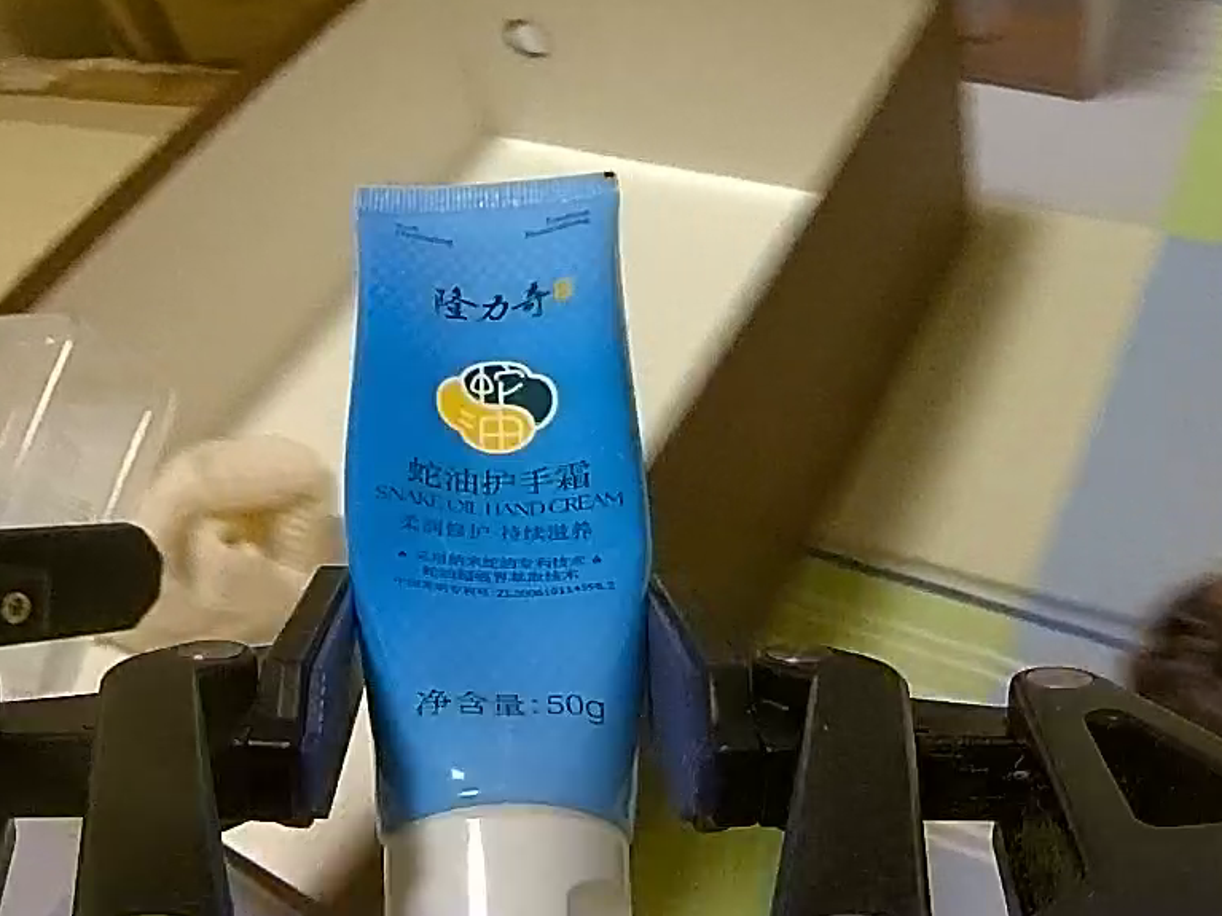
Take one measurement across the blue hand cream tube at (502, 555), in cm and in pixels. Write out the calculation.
Real size ≈ 3.4 cm
Endpoints: (348, 567), (648, 545)
Apparent size = √((648 − 348)² + (567 − 545)²) = 301 px
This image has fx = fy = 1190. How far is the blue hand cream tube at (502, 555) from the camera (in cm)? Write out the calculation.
Distance = focal length × real size ÷ apparent size = 1190 × 3.4 ÷ 301 = 13.4 cm
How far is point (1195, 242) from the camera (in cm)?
39.0
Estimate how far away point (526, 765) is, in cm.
11.8
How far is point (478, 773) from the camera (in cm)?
11.8
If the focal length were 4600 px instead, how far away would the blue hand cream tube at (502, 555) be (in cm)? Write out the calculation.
Distance = focal length × real size ÷ apparent size = 4600 × 3.4 ÷ 301 = 52.0 cm
